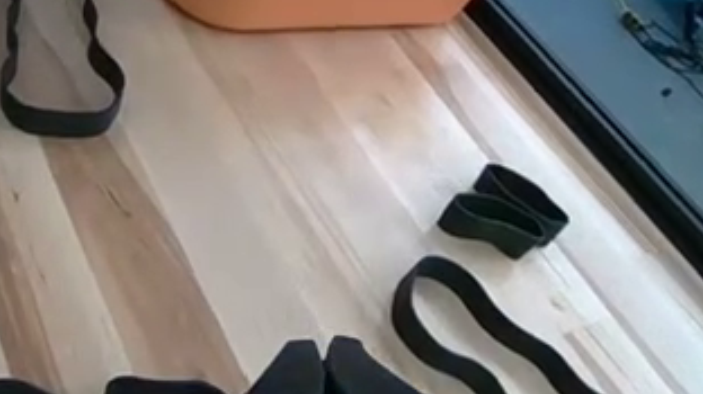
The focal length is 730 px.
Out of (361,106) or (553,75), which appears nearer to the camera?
(361,106)

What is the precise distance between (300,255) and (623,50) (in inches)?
108.70

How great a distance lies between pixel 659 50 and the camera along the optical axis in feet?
9.766

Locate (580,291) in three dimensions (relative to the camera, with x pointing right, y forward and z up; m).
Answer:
(0.124, 0.419, -0.053)

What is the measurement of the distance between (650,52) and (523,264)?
110.05 inches

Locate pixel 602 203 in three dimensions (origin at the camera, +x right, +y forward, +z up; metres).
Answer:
(0.157, 0.488, -0.005)

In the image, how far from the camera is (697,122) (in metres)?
2.709

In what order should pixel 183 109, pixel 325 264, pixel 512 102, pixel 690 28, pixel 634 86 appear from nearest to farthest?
pixel 325 264, pixel 183 109, pixel 512 102, pixel 634 86, pixel 690 28

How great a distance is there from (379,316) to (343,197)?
0.245 feet

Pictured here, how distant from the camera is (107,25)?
40.7 cm

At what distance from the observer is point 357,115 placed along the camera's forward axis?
44.6cm

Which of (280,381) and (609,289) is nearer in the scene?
(280,381)

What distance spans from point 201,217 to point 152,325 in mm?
67

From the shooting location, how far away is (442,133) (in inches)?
18.49

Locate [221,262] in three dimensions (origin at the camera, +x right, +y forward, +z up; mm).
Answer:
(-59, 327, -30)

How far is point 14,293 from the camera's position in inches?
10.72

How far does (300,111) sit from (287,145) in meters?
0.033

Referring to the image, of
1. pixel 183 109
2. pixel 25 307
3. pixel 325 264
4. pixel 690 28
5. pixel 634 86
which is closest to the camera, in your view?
pixel 25 307

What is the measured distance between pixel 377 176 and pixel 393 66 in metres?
0.114

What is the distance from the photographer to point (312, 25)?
18.81 inches

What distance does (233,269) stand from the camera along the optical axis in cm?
32.7

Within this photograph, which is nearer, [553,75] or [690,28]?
[553,75]

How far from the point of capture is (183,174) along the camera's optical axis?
354 mm
